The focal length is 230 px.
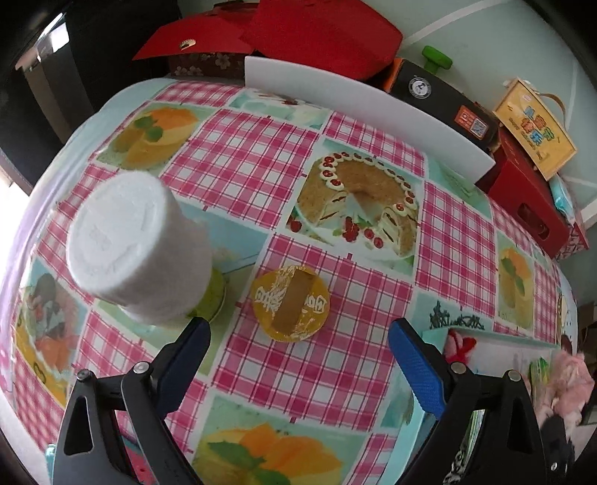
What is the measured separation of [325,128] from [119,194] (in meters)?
0.216

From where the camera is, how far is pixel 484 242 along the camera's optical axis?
0.656 ft

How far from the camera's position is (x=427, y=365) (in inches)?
2.79

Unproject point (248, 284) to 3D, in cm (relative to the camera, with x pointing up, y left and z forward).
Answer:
(-2.0, 3.5, 15.9)

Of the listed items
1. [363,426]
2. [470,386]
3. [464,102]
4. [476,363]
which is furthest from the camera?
[464,102]

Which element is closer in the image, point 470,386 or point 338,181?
point 470,386

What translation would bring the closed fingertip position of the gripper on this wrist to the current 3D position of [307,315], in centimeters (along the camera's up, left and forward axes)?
(-0.2, -0.6, 0.9)

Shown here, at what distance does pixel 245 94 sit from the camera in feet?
0.745

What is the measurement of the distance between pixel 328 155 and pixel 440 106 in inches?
7.48

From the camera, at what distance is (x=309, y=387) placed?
13.7 cm

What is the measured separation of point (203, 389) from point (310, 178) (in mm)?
189

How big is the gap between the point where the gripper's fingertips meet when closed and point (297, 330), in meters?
0.012

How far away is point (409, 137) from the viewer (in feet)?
0.855

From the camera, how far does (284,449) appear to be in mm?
116

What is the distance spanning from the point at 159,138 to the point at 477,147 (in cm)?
41.2

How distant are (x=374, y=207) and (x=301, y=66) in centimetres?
22.6

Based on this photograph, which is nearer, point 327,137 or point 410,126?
point 327,137

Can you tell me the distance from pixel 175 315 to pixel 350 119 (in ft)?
0.863

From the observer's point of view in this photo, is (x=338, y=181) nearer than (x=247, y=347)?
No

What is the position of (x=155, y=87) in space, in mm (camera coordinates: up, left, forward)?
(262, 220, 228)

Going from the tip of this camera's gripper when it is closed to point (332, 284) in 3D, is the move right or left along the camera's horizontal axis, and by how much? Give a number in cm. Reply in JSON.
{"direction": "right", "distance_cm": 2.6}

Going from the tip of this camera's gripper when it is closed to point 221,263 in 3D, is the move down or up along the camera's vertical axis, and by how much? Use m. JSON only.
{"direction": "up", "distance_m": 0.030}

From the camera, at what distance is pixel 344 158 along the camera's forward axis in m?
0.206

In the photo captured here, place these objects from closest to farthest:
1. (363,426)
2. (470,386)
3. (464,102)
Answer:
(470,386), (363,426), (464,102)

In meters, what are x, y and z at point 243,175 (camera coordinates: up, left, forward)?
(0.071, 0.048, 0.189)

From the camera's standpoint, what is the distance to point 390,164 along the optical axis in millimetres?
213

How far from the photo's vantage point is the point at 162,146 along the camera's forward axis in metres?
0.188
